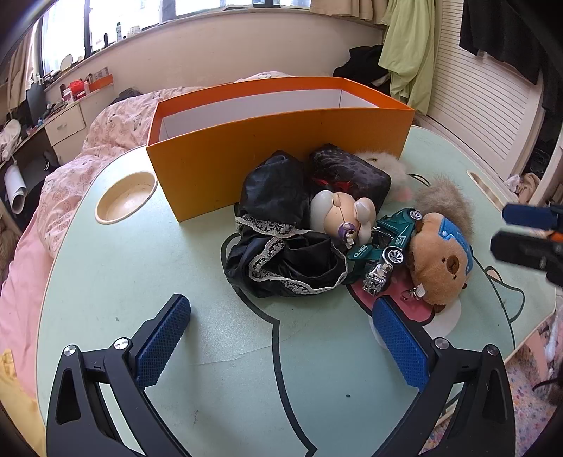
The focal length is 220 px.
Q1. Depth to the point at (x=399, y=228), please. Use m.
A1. 0.116 meters

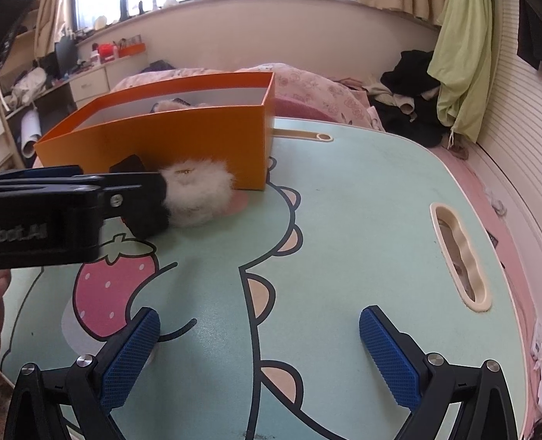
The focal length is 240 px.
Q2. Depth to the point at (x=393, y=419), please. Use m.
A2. 0.075 meters

